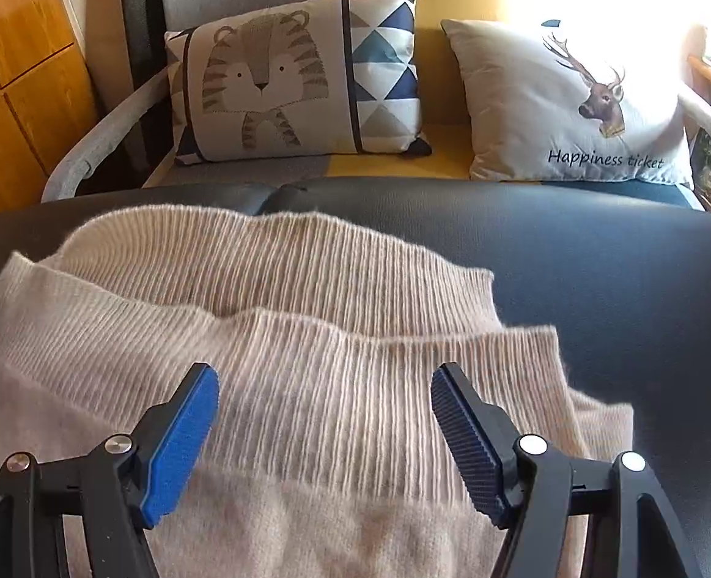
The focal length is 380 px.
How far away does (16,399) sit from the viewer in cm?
14.8

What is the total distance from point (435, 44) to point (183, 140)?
0.535m

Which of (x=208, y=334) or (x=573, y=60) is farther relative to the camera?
(x=573, y=60)

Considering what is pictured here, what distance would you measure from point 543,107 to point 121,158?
133.9 centimetres

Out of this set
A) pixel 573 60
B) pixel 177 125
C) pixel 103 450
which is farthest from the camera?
pixel 177 125

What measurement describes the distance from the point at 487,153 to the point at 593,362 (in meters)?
0.476

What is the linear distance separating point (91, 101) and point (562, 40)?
4.721ft

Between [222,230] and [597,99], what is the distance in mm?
636

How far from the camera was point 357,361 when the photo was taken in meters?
0.167

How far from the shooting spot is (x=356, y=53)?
1.802ft

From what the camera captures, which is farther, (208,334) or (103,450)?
(208,334)

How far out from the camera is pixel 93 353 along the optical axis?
0.170m

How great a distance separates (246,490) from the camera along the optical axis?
0.126 meters

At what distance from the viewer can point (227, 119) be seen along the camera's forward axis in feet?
2.063

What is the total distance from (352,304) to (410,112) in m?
0.539

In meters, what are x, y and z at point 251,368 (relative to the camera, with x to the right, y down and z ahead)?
(-0.044, 0.035, 0.156)

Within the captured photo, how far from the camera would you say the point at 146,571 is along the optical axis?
1.59 inches

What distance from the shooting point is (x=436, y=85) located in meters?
0.639

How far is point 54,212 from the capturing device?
35.0 centimetres

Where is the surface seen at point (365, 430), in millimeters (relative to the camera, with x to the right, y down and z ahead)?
(5, 57, 145)

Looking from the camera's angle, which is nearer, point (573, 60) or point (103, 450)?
point (103, 450)

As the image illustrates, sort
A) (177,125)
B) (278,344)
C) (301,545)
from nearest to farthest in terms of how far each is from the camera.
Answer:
(301,545), (278,344), (177,125)

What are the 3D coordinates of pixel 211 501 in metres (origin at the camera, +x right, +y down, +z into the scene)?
(-0.054, 0.084, 0.122)
